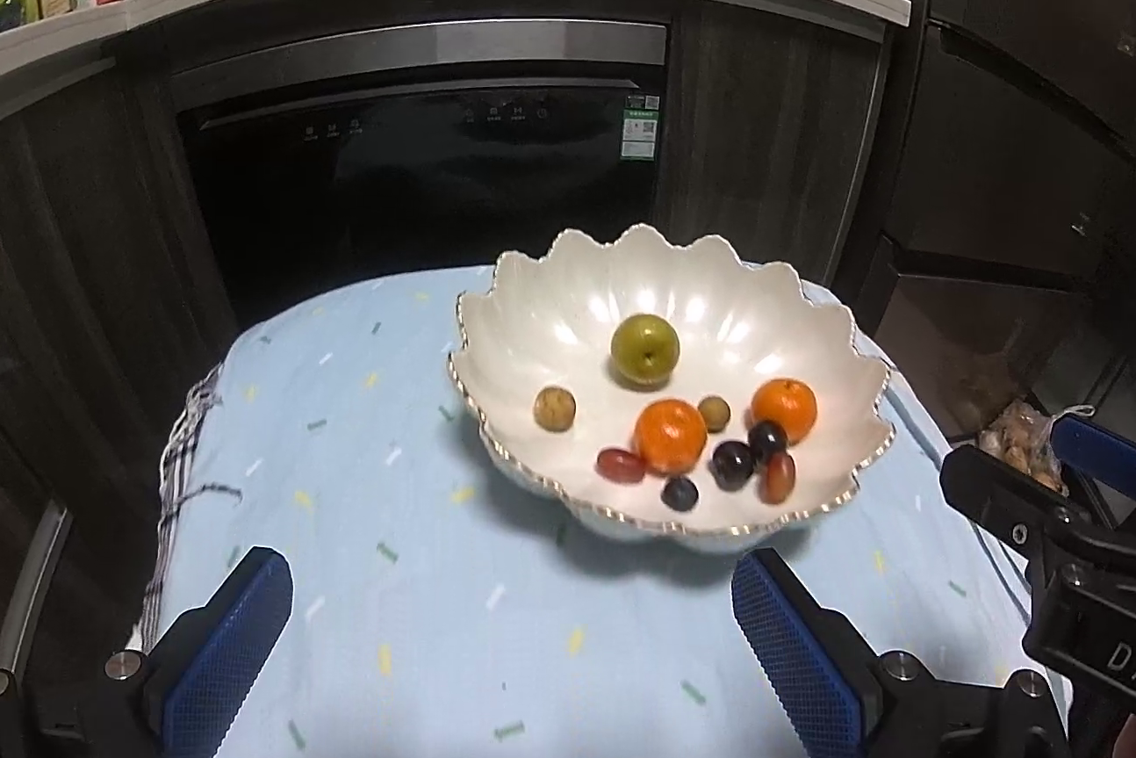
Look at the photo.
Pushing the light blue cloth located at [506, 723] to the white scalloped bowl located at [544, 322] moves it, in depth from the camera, farther
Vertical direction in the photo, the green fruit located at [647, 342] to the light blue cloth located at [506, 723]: down.
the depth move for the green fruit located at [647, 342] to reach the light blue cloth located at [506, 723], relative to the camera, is closer
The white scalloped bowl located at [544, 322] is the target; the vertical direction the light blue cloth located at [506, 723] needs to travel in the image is up.
